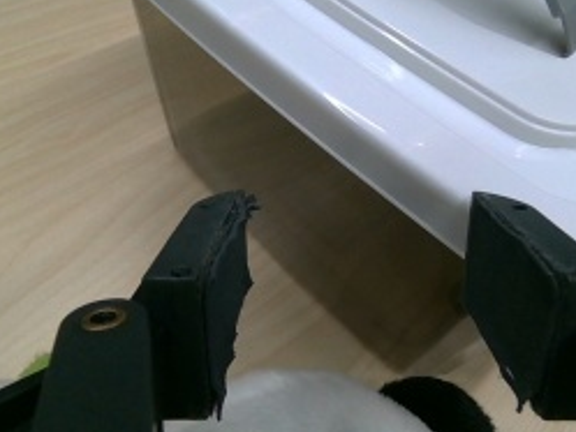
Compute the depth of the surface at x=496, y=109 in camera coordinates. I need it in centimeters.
approximately 11.7 centimeters
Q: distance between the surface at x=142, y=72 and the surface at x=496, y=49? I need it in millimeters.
approximately 240 millimeters
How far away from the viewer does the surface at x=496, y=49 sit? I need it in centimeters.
approximately 14.0 centimeters
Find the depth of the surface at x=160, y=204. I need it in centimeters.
approximately 26.2 centimeters
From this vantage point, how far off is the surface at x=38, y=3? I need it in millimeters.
approximately 356 millimeters
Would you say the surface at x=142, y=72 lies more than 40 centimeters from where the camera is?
no
